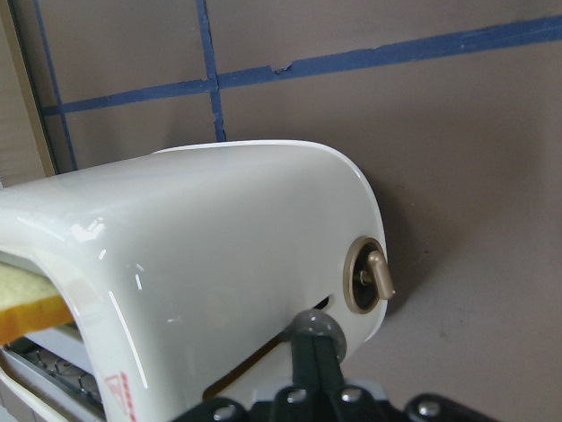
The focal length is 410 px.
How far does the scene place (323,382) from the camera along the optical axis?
4.83 inches

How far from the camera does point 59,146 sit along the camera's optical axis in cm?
47.6

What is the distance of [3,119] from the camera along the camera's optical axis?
51.5 cm

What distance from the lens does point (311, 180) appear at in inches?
8.06

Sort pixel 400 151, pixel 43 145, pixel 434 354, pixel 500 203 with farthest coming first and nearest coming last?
pixel 43 145 → pixel 434 354 → pixel 400 151 → pixel 500 203

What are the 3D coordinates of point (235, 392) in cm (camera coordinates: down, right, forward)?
(6.3, -1.6, 14.4)

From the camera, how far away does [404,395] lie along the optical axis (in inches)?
10.76

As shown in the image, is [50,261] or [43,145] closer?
[50,261]

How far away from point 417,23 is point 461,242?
11.4 centimetres

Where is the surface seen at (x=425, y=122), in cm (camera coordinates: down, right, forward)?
(-4.6, 7.5, 21.4)

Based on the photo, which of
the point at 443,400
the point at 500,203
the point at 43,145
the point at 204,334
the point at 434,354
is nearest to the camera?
the point at 443,400

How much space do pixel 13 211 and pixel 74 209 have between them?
1.56 inches

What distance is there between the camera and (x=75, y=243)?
144 millimetres

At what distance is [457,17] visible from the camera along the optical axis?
19.0 cm

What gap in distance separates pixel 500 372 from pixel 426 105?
15.2cm

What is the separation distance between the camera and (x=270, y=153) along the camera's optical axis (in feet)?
0.74

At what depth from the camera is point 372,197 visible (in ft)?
0.75

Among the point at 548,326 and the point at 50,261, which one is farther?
the point at 548,326

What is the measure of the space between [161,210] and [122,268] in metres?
0.03

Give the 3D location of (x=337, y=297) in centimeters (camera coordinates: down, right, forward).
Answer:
(4.1, 2.7, 19.6)

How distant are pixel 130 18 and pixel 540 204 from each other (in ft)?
1.05

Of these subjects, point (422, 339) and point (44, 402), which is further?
point (422, 339)

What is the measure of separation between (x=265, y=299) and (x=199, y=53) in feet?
0.68
